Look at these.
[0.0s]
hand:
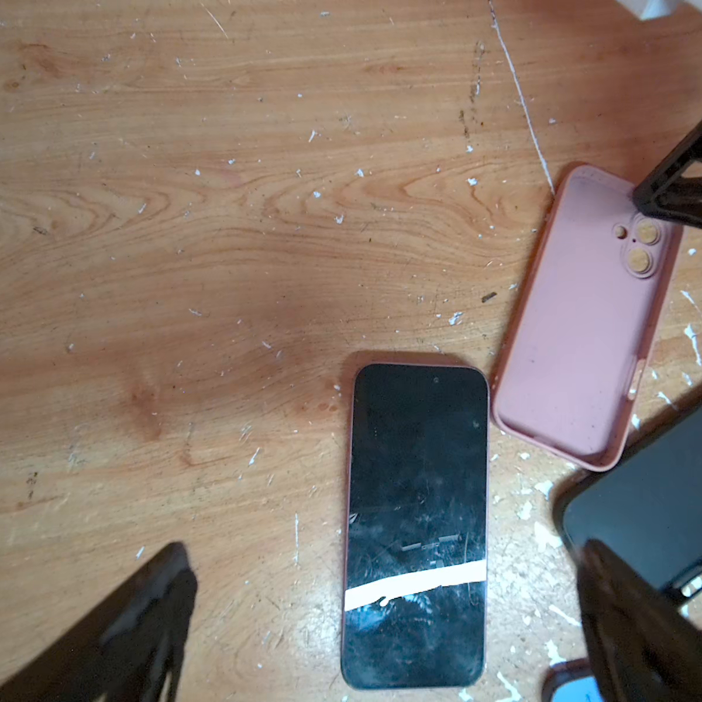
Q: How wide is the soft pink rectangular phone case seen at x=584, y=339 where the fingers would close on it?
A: Something like 8.1cm.
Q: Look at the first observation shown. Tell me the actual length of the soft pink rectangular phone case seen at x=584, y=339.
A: I'd put the soft pink rectangular phone case seen at x=584, y=339 at 15.0cm.
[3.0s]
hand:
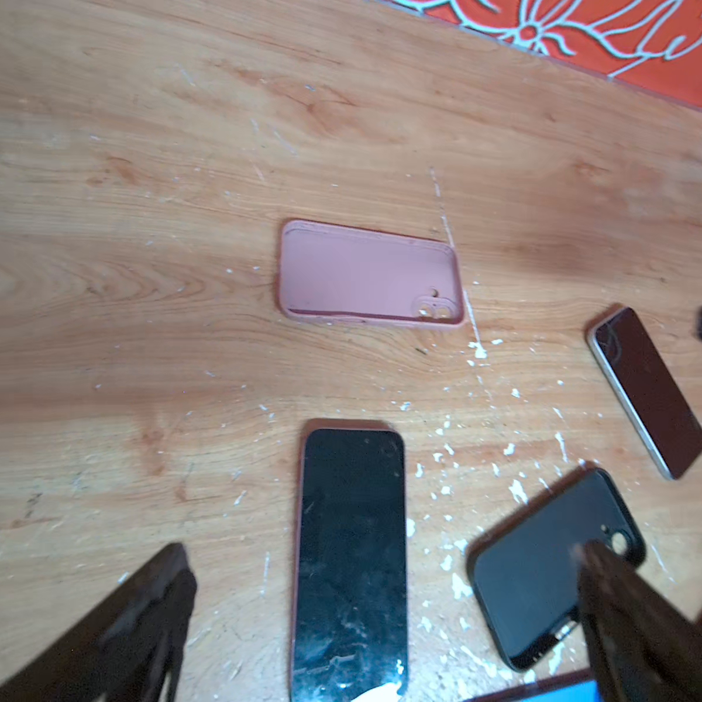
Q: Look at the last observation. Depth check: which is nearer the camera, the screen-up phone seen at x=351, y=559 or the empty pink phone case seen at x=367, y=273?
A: I'd say the screen-up phone.
